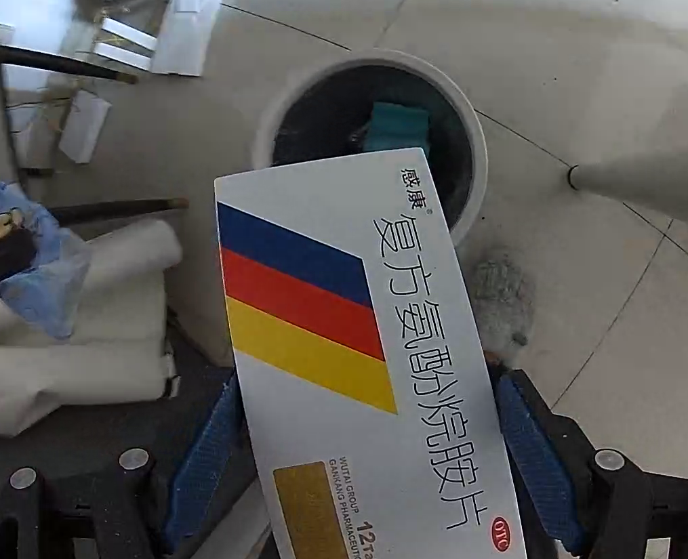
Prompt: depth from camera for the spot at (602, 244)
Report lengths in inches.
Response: 23 in.

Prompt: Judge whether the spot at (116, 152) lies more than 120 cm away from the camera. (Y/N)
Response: N.

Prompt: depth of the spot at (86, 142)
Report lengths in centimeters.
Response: 80 cm.

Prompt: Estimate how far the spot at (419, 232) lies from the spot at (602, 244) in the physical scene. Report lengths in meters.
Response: 0.60 m.

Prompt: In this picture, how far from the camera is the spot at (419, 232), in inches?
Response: 5 in.

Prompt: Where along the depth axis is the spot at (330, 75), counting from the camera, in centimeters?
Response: 41 cm.

